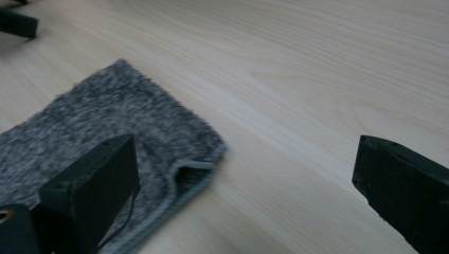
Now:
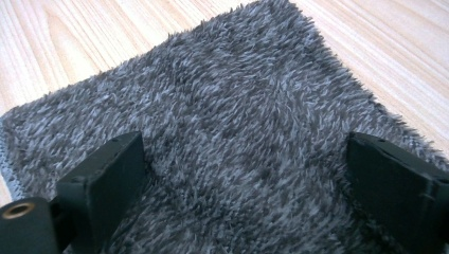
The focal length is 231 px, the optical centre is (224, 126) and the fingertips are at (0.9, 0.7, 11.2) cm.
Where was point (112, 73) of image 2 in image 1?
[22, 124]
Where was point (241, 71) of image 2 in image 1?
[98, 106]
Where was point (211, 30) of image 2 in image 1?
[80, 87]
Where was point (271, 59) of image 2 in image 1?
[117, 96]
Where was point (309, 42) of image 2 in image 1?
[135, 82]
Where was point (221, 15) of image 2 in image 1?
[86, 78]
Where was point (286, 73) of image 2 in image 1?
[125, 101]
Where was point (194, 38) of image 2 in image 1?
[70, 94]
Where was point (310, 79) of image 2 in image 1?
[140, 101]
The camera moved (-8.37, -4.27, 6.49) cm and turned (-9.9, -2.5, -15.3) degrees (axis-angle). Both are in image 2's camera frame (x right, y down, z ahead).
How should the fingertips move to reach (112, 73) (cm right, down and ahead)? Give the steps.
Same point in image 1: (22, 124)
Lens distortion: small
With the camera's turn undone = (22, 124) rotated by (9.9, 2.5, 15.3) degrees = (45, 32)
Parallax in x = 45 - 112 = -67 px
Pixels from centre = 45 - 224 = -179 px
Depth = (focal length · move right - pixels from centre · move ahead) / parallax = (231 · (-8.37) - (-179) · 6.49) / (-67) = (-1933.47 - (-1161.71)) / (-67) = -771.76 / (-67) = 11.5 cm
Right of the camera = (x - centre x) · depth / focal length = (112 - 224) · 11.5 / 231 = -5.6 cm
Down from the camera = (y - centre y) · depth / focal length = (73 - 126) · 11.5 / 231 = -2.6 cm
From the fingertips = (right, down, depth) - fingertips = (-5.6, -2.6, 11.5) - (0.9, 0.7, 11.2) = (-6.5, -3.3, 0.3) cm
Between the fingers? no
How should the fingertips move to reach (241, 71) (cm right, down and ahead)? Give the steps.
Same point in image 1: (98, 106)
Lens distortion: small
With the camera's turn undone = (98, 106) rotated by (9.9, 2.5, 15.3) degrees = (121, 34)
Parallax in x = 121 - 241 = -120 px
Pixels from centre = 121 - 224 = -103 px
Depth = (focal length · move right - pixels from centre · move ahead) / parallax = (231 · (-8.37) - (-103) · 6.49) / (-120) = (-1933.47 - (-668.47)) / (-120) = -1265 / (-120) = 10.5 cm
Right of the camera = (x - centre x) · depth / focal length = (241 - 224) · 10.5 / 231 = 0.8 cm
Down from the camera = (y - centre y) · depth / focal length = (71 - 126) · 10.5 / 231 = -2.5 cm
From the fingertips = (right, down, depth) - fingertips = (0.8, -2.5, 10.5) - (0.9, 0.7, 11.2) = (-0.1, -3.2, -0.7) cm
Between the fingers? no
